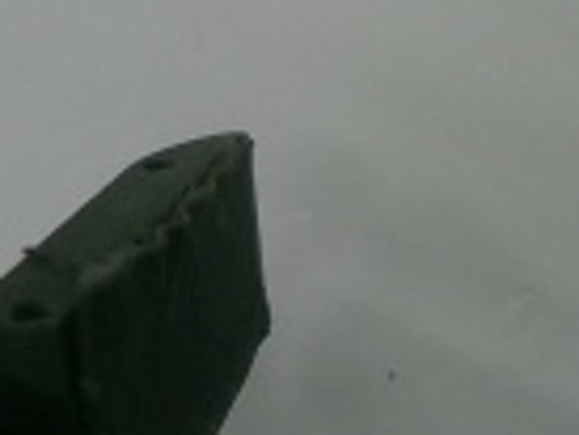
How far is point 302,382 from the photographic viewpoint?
0.383ft

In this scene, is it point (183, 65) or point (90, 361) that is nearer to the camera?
point (90, 361)

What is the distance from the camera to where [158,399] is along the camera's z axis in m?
0.077

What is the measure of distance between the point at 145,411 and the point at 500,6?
0.277 feet

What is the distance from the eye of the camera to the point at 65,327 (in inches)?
2.65

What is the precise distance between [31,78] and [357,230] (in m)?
0.056

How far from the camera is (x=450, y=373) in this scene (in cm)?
11.2

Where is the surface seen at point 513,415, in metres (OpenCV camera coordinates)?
(0.026, 0.024, 0.108)

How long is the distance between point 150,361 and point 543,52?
3.06 inches

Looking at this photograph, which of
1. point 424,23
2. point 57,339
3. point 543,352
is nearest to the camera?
point 57,339

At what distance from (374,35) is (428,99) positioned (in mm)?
14

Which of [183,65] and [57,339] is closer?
[57,339]

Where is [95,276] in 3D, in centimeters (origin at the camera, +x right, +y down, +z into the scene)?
(-1.3, 0.4, 7.1)

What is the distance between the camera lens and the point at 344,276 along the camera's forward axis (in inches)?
4.77

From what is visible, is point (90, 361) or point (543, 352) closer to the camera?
point (90, 361)

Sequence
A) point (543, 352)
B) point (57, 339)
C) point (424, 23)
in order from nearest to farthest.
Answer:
point (57, 339), point (543, 352), point (424, 23)

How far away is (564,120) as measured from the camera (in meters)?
0.123

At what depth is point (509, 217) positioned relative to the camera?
4.67 inches

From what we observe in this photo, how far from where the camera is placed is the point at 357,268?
0.398 ft

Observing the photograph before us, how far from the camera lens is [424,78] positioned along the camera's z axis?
131 millimetres

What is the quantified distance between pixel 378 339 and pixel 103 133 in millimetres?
51

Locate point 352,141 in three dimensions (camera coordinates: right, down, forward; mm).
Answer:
(9, -11, 129)
